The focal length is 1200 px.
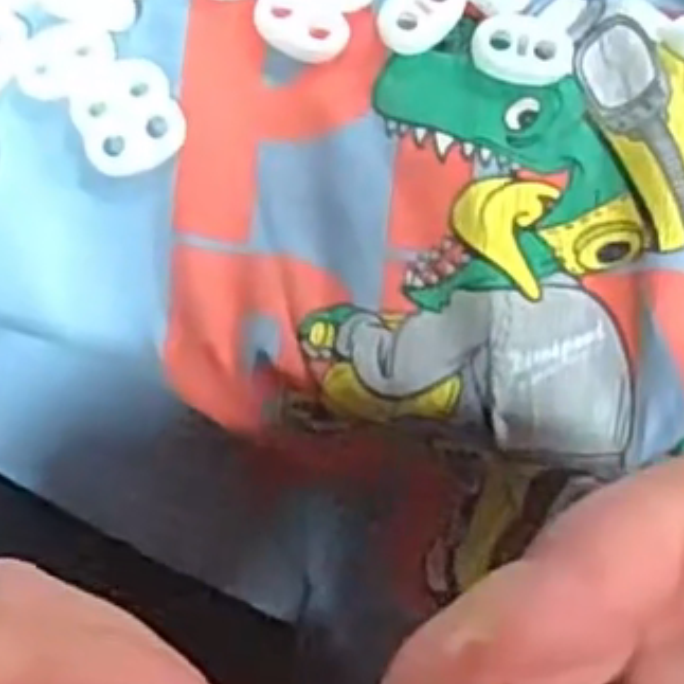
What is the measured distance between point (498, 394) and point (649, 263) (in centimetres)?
4.2

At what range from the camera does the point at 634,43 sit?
0.868 feet

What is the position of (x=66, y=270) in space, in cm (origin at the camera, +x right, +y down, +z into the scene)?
(-6.0, -1.6, 26.5)

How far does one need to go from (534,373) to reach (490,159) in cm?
4.9

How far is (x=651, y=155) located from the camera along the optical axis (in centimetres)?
25.8

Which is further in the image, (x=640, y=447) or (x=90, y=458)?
(x=90, y=458)

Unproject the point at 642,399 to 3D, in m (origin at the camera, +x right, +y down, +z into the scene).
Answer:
(0.062, 0.012, 0.250)

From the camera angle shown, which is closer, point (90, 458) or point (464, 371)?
point (464, 371)

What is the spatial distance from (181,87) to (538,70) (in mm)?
81

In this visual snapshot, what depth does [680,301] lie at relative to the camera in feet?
0.819

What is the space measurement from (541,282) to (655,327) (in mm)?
26

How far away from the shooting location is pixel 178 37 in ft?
0.887

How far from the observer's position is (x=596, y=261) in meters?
0.259

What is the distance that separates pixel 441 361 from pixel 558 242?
0.121ft

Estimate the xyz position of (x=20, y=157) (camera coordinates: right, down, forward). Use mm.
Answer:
(-72, -41, 268)

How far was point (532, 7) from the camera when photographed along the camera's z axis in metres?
0.270

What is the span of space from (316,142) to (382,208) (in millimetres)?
22

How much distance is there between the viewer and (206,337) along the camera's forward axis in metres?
0.257

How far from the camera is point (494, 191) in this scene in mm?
262

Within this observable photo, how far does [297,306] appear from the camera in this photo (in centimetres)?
25.8
